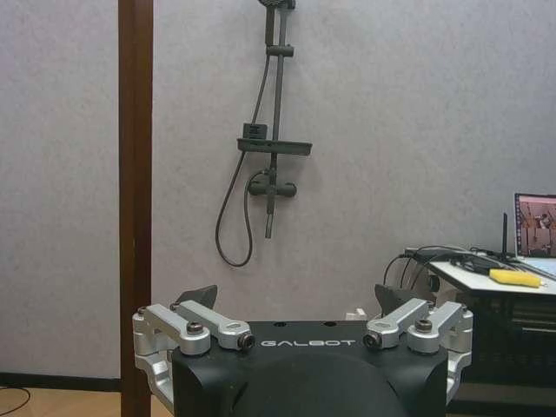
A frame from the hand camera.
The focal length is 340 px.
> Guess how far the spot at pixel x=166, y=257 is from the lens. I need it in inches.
56.8 inches
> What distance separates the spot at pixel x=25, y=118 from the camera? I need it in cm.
138.8 centimeters
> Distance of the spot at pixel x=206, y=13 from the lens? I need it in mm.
1328 millimeters
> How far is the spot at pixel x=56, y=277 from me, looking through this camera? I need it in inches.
57.6 inches
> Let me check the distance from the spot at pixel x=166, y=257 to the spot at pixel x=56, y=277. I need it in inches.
19.2 inches
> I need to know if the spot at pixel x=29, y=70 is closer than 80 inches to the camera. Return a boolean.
true
